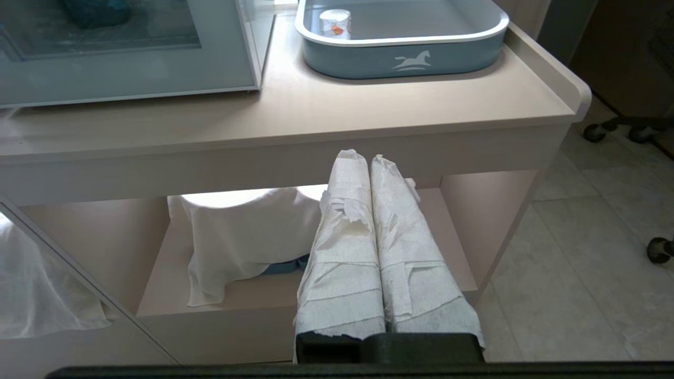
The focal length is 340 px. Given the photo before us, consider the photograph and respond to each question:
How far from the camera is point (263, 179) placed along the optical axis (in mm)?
497

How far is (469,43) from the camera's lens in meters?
0.504

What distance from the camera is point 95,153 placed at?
0.442 metres

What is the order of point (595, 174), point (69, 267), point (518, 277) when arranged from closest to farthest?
1. point (69, 267)
2. point (518, 277)
3. point (595, 174)

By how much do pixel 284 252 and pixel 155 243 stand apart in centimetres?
38.0

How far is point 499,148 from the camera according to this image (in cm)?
48.5

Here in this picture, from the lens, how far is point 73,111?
0.501 m

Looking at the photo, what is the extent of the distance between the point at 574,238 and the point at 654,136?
0.866 metres

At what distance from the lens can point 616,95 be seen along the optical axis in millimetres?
1878

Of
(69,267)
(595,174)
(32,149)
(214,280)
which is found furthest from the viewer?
(595,174)

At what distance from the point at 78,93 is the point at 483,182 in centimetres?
73.4

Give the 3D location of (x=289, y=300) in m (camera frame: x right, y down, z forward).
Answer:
(-0.112, 0.259, 0.801)

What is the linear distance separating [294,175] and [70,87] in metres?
0.335

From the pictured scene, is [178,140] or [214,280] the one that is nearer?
[178,140]

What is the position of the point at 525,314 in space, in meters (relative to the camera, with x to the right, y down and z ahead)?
(0.638, 0.422, 1.157)

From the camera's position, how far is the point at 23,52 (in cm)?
44.3

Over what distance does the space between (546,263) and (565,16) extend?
4.215 ft

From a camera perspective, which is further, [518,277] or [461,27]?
[518,277]

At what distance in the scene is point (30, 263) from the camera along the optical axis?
0.744m

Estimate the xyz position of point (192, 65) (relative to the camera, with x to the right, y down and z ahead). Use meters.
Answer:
(-0.198, -0.170, 0.467)

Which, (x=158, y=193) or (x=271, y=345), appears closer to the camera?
(x=158, y=193)

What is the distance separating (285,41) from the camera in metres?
0.639

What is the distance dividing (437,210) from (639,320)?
833 mm
